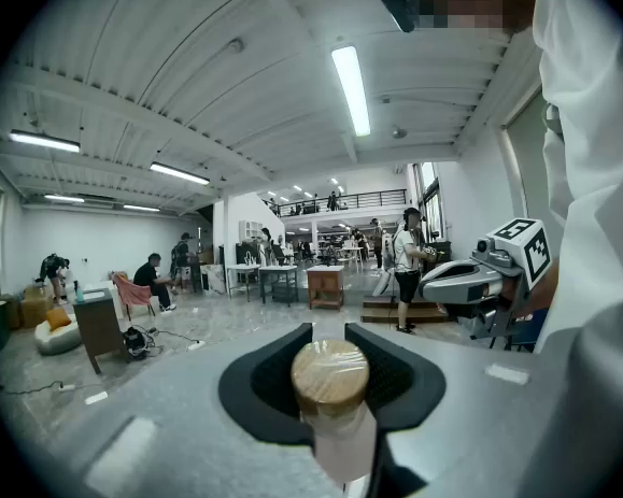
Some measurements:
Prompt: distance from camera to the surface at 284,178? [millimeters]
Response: 3381 mm

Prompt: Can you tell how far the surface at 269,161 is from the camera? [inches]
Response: 118.3 in

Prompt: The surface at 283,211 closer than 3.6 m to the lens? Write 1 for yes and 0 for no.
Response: 0

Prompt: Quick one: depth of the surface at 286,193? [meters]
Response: 6.532 m

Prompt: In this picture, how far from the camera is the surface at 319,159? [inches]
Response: 118.4 in

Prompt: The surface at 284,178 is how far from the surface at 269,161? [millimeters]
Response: 497 mm

